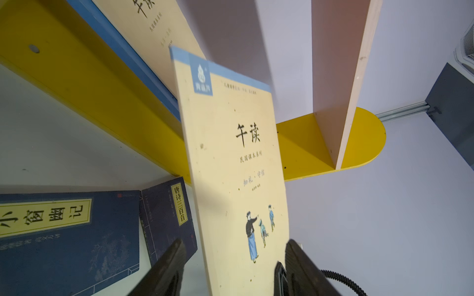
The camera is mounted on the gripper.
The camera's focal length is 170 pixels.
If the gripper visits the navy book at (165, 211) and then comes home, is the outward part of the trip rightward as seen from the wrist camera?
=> No.
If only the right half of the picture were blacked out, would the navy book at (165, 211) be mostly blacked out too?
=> No.
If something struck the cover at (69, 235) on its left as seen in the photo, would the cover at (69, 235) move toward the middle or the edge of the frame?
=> The middle.
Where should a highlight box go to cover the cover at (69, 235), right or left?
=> Left.
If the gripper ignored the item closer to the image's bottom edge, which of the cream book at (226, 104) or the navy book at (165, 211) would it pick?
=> The cream book.
